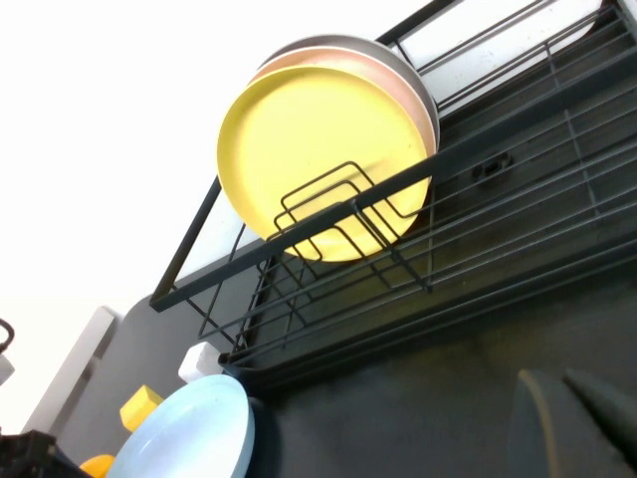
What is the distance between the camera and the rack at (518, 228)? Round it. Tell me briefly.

Approximately 48 cm.

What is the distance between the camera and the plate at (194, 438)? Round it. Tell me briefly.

Approximately 56 cm.

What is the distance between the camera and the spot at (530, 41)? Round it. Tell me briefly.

Approximately 64 cm.

